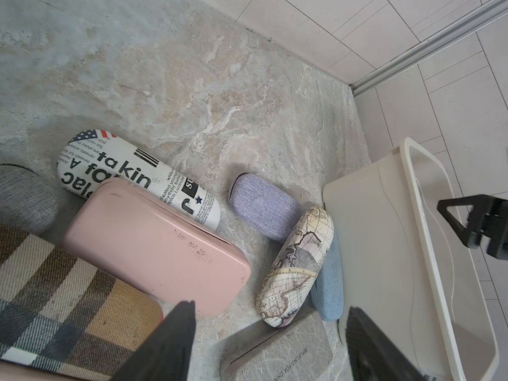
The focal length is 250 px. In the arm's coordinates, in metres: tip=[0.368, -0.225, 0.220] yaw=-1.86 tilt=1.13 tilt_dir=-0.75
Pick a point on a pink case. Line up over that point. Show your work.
Pink case: at (155, 246)
Where the gripper would land: (131, 307)
Gap right in the picture ≈ 0.006 m
Gap up in the picture ≈ 0.043 m
Picture right, in the arm's axes = (cos(yaw), sin(yaw)) = (cos(-1.86), sin(-1.86)) = (-0.285, -0.958)
Picture up, in the arm's axes = (-sin(yaw), cos(yaw)) = (0.958, -0.285)
Move = gap right × picture right + gap up × picture up = 0.006 × (-0.285, -0.958) + 0.043 × (0.958, -0.285) = (0.039, -0.018) m
Goal = tip + move = (0.368, -0.225) + (0.039, -0.018) = (0.407, -0.243) m
Distance to move = √(0.039² + (-0.018)²) = 0.043 m
Lined up before the move (within 0.02 m)? 0.043 ≥ 0.02, so no
